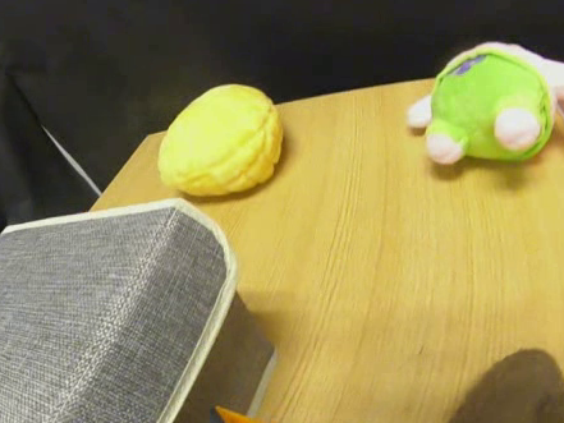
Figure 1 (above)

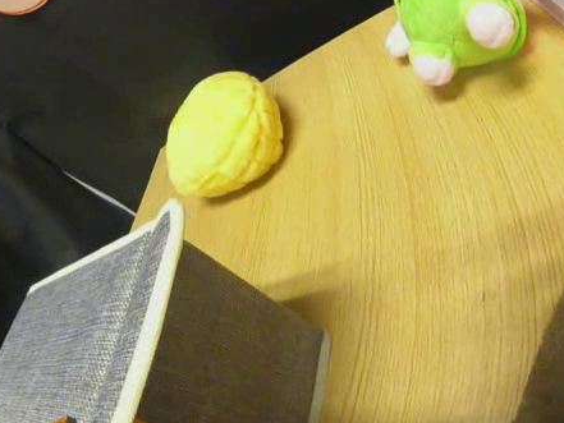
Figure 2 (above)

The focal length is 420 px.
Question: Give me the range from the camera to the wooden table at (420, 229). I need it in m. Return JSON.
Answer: {"result_m": 0.325}

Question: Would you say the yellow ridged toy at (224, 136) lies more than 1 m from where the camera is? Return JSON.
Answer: {"result": false}

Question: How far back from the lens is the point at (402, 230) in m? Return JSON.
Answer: {"result_m": 0.336}

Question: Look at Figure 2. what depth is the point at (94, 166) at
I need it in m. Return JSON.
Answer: {"result_m": 1.031}

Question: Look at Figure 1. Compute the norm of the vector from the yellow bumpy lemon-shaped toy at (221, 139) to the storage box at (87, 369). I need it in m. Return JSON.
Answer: {"result_m": 0.367}

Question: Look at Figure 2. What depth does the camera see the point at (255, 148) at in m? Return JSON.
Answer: {"result_m": 0.452}

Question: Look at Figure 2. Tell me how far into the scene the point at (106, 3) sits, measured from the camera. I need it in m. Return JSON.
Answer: {"result_m": 0.635}

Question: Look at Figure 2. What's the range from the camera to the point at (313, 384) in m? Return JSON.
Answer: {"result_m": 0.279}

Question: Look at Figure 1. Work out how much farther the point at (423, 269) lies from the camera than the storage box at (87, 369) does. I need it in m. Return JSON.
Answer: {"result_m": 0.207}

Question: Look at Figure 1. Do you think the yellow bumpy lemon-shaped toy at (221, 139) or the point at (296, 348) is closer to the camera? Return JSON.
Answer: {"result": "point at (296, 348)"}

